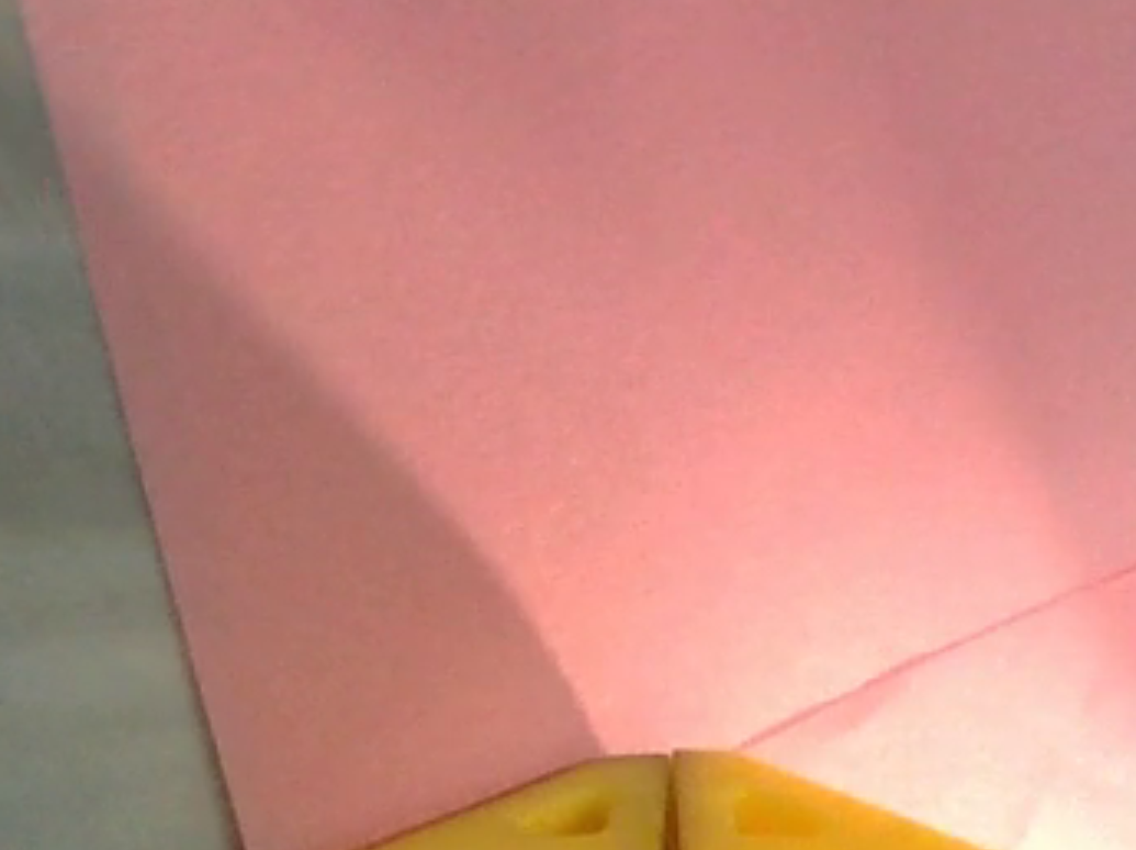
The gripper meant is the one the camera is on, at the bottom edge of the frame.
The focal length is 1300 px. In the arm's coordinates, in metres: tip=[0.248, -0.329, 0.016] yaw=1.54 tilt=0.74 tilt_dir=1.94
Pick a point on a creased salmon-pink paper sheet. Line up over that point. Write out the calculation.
Creased salmon-pink paper sheet: at (640, 8)
Spot straight below the gripper: (646, 813)
Offset right in the picture ≈ -0.002 m
Offset up in the picture ≈ 0.057 m
Picture right, in the arm's axes = (cos(yaw), sin(yaw)) = (cos(1.54), sin(1.54)) = (0.031, 1.000)
Picture up, in the arm's axes = (-sin(yaw), cos(yaw)) = (-1.000, 0.031)
Move = offset right × picture right + offset up × picture up = -0.002 × (0.031, 1.000) + 0.057 × (-1.000, 0.031) = (-0.057, 0.000) m
Goal = tip + move = (0.248, -0.329) + (-0.057, 0.000) = (0.191, -0.329) m
Length of the move = √((-0.057)² + 0.000²) = 0.057 m
Lined up already (within 0.02 m)? 0.057 ≥ 0.02, so no
